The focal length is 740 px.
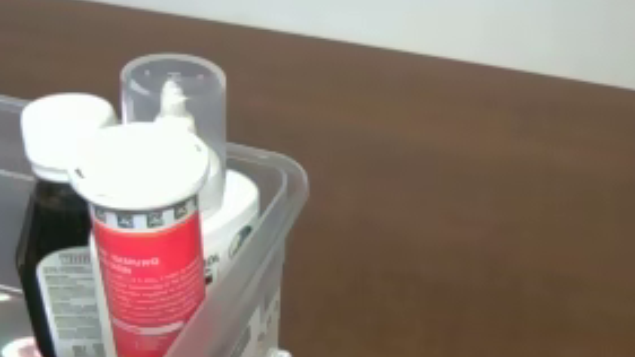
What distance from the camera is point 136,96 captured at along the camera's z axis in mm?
225

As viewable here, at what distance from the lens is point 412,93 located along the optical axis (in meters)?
0.557

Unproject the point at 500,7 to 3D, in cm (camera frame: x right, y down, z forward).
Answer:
(14.7, -13.6, 58.2)

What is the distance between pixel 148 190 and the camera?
191 millimetres

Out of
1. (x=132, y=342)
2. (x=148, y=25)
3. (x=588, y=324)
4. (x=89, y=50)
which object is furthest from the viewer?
(x=148, y=25)

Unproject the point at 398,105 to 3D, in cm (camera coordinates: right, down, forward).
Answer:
(6.1, -5.3, 54.2)

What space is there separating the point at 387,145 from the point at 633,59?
0.767ft

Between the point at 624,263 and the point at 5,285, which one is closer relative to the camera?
the point at 5,285

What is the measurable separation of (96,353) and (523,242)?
0.228 metres

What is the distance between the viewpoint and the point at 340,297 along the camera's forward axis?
364mm

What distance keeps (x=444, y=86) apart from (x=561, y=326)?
10.54 inches

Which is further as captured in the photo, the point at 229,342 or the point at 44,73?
the point at 44,73

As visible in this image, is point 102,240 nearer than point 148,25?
Yes

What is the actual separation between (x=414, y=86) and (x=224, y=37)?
16.9 cm

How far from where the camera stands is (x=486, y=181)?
1.498 feet

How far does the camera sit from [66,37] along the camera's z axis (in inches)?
24.39

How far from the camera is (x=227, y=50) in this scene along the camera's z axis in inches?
24.07

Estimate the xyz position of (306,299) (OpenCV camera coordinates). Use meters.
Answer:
(-0.005, 0.060, 0.362)

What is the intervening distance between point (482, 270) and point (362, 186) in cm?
10.0

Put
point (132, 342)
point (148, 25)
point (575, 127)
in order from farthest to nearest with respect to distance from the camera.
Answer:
1. point (148, 25)
2. point (575, 127)
3. point (132, 342)

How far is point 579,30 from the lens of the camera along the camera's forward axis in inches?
22.49

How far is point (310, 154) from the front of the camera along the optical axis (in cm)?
47.8

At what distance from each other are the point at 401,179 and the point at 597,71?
0.772 ft
